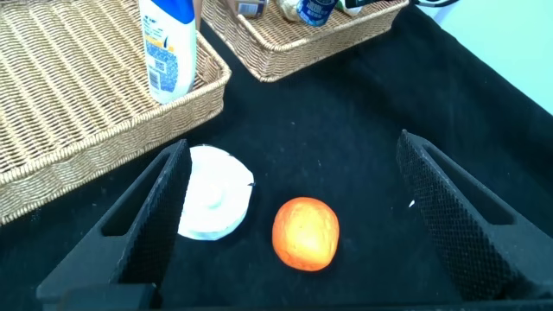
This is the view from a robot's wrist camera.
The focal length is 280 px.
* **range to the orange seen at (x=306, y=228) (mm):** 274
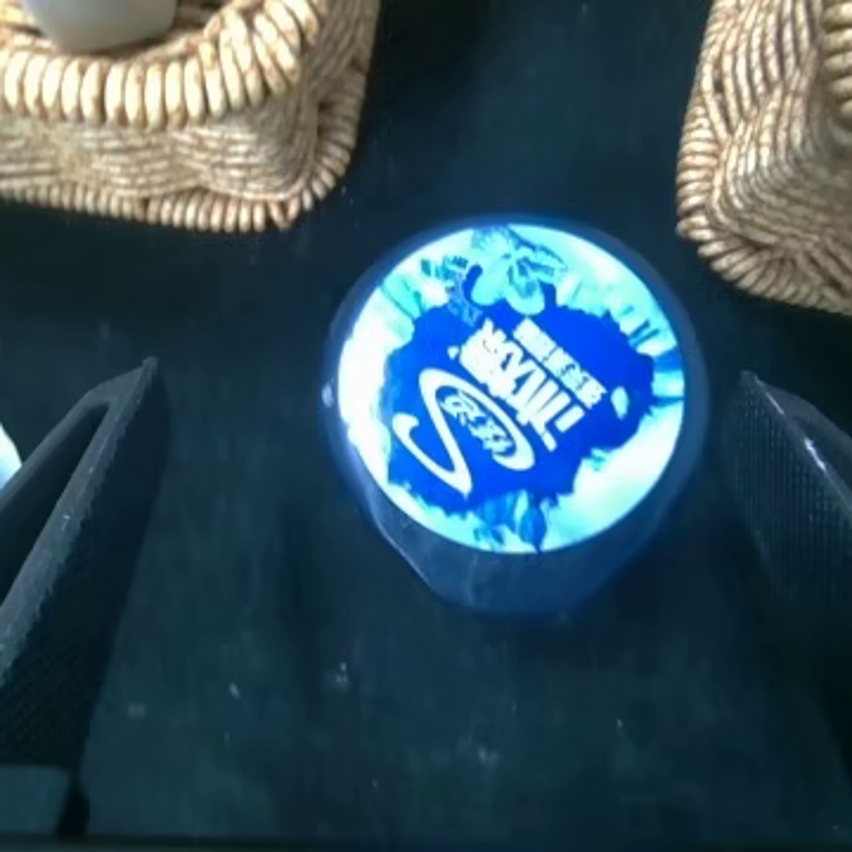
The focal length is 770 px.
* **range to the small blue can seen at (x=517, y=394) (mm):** 87
